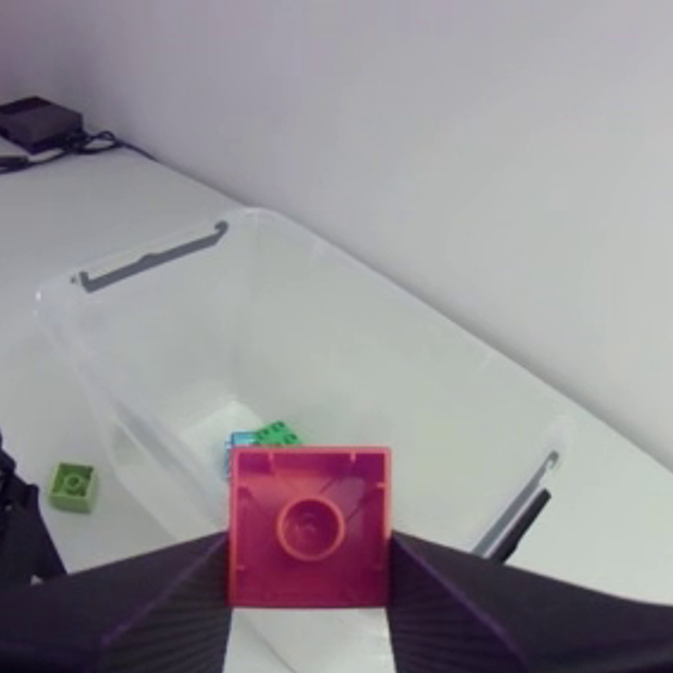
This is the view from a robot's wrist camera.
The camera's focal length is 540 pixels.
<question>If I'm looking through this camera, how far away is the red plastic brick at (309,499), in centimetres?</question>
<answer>9.8</answer>
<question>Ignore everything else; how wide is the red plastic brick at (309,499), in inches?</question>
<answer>1.2</answer>
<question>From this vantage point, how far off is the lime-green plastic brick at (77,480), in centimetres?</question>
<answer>38.5</answer>
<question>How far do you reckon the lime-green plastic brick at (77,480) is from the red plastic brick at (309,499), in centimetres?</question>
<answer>34.3</answer>
